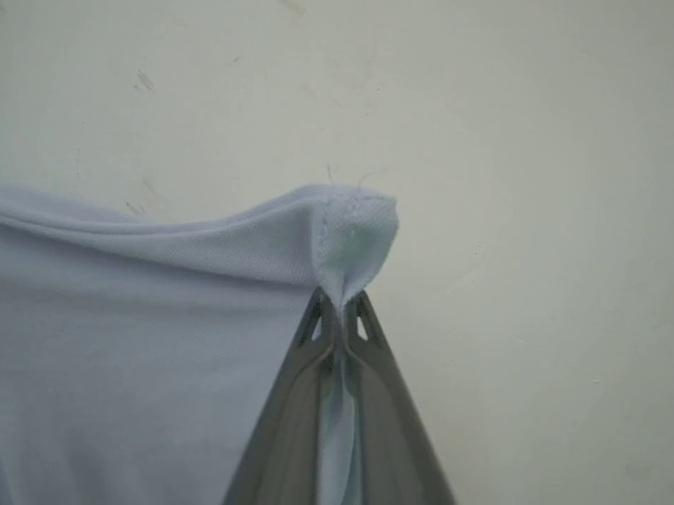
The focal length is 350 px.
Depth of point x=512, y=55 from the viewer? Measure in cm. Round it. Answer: 23
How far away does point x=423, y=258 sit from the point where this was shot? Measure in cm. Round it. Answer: 25
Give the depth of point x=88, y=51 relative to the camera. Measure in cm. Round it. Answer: 26
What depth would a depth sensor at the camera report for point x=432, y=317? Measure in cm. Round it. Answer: 25
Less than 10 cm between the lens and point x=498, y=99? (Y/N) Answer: N.
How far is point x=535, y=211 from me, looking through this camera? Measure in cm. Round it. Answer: 24
